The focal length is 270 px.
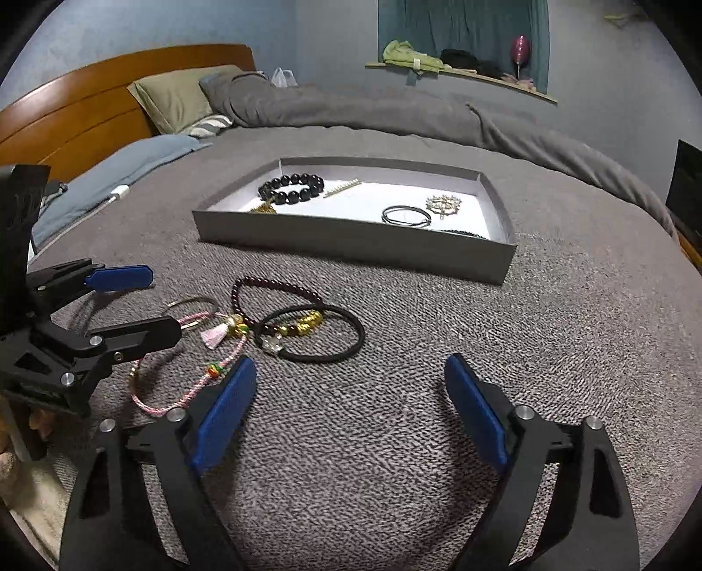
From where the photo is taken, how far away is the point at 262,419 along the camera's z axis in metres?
0.109

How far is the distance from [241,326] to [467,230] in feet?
0.728

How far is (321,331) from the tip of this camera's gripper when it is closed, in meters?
0.033

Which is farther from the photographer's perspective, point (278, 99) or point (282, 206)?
point (278, 99)

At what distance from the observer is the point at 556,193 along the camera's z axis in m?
0.374

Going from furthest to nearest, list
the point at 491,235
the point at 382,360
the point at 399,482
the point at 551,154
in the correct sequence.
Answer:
the point at 551,154 > the point at 491,235 > the point at 382,360 > the point at 399,482

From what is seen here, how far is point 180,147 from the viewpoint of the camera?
0.637 metres

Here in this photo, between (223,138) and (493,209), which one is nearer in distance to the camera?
(493,209)

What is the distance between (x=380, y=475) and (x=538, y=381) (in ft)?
0.318

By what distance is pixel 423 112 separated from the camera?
645mm

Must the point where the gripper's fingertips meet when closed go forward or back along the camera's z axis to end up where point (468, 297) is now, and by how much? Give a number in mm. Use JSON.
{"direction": "forward", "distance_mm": 46}

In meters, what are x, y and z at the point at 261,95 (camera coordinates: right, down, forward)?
(-0.358, -0.800, 0.873)

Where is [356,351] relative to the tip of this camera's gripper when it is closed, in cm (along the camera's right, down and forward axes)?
(0.4, -0.3, 1.1)

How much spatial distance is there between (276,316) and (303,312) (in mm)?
19

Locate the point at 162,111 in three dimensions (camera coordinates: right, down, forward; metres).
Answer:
(-0.786, -0.751, 0.761)

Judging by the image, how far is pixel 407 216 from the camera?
0.274 m

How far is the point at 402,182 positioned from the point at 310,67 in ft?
7.937

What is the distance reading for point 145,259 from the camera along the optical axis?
22.2cm

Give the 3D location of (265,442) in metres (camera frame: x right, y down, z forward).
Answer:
(-0.036, 0.067, 0.100)

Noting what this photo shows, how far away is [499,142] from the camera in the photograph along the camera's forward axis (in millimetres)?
567

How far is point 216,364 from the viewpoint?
0.409 ft

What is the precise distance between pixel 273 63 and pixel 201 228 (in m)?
2.204

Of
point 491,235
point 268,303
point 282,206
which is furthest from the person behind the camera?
point 282,206

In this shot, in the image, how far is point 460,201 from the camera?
0.301m

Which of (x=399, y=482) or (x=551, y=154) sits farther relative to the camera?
(x=551, y=154)

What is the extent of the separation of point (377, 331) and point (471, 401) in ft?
0.259

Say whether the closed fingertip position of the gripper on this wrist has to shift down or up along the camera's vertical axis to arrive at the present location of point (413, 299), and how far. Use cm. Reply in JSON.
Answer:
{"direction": "up", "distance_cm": 2.9}
